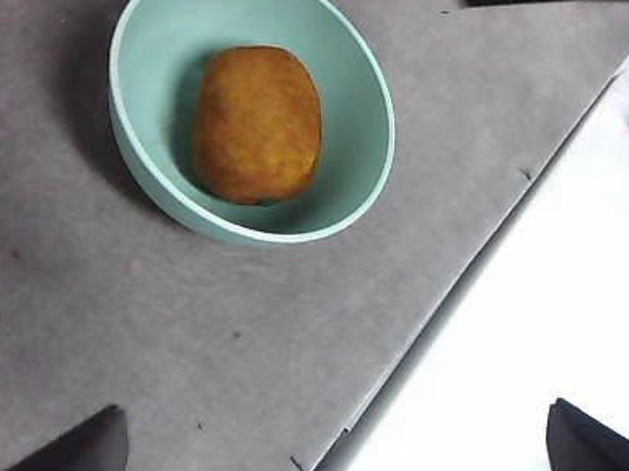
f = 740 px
Suppose a robot must pull the mint-green bowl @ (206, 7), not push it, so it ends up further off-centre in the image. Which side of the mint-green bowl @ (206, 7) should the gripper hold, left or right? left
Turn this picture through a half turn: is the mint-green bowl @ (206, 7) then on the right or left of it? right
